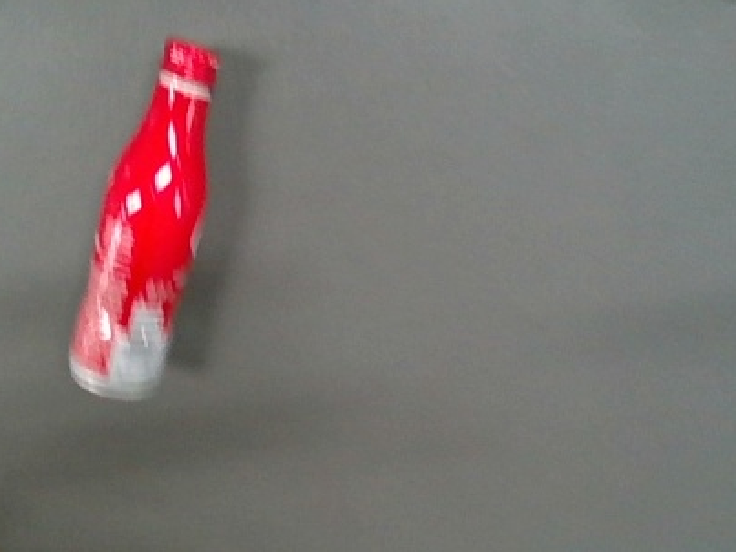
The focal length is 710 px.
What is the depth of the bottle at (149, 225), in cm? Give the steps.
True size ≈ 18.7 cm
Edge pixels: (107, 395), (195, 44)
Size in pixels = √((195 − 107)² + (395 − 44)²) = 362 px
Distance from the camera = focal length × true size / size in pixels = 710 × 18.7 / 362 = 36.7 cm
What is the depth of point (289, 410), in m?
0.435
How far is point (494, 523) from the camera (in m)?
0.464
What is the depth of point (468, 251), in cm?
40.3
